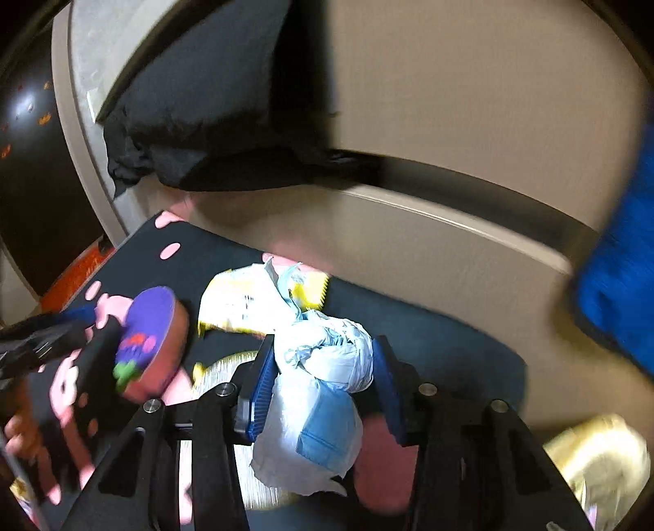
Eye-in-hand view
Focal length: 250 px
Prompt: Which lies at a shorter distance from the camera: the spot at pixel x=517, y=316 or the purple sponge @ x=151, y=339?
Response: the spot at pixel x=517, y=316

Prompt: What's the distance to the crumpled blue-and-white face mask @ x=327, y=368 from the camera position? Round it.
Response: 10 centimeters

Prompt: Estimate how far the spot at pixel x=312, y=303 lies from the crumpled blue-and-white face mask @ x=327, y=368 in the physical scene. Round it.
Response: 10 centimeters

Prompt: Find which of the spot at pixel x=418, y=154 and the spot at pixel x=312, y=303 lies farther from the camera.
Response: the spot at pixel x=312, y=303

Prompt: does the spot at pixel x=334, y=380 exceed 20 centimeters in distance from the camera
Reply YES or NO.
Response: NO

